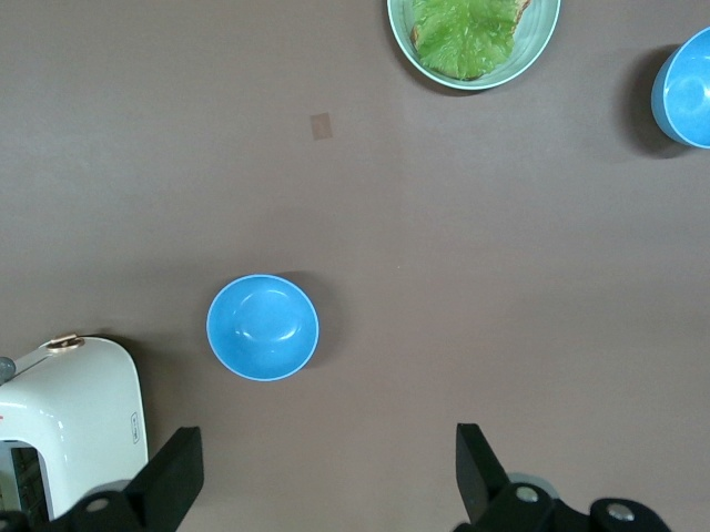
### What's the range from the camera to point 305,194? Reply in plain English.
That's 54.2 centimeters.

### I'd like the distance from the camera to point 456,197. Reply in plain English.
About 54.8 centimeters.

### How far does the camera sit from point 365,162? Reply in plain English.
About 53.6 centimeters from the camera.

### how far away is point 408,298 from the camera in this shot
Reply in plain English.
Its depth is about 57.2 centimeters.

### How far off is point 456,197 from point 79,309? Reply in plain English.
Around 51.5 centimeters.

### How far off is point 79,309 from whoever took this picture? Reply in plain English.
It's about 56.4 centimeters away.

